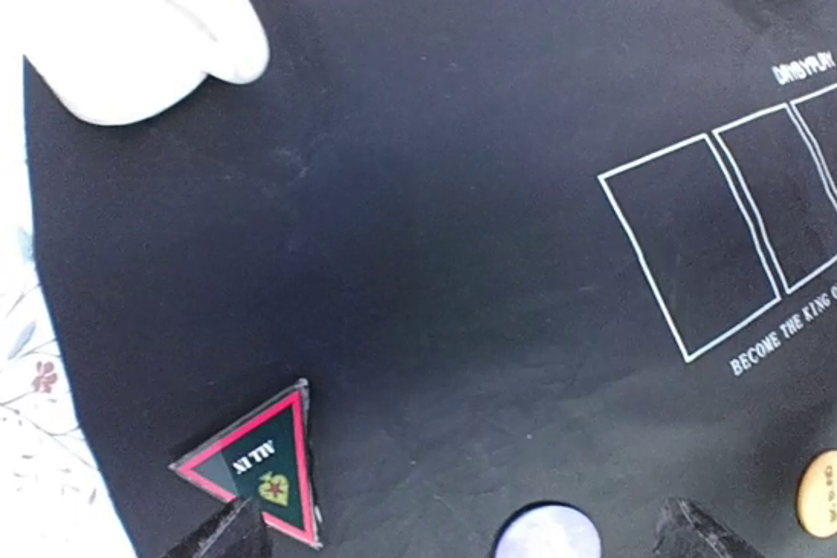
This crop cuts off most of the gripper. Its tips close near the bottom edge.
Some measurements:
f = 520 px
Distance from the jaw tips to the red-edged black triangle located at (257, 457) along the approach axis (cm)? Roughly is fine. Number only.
7
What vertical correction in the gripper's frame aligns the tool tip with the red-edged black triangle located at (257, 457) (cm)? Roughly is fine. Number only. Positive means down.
6
